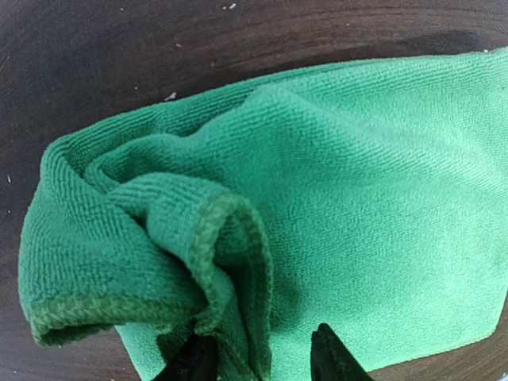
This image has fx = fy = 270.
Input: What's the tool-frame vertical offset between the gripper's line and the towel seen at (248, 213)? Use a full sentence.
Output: The up/down move of the end effector in its own frame that lines it up with the towel is 52 mm up.
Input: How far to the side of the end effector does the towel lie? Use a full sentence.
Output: Taken left-right from the claw, the towel is located 5 mm left.
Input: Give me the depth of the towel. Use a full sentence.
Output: The towel is at a depth of 75 mm.
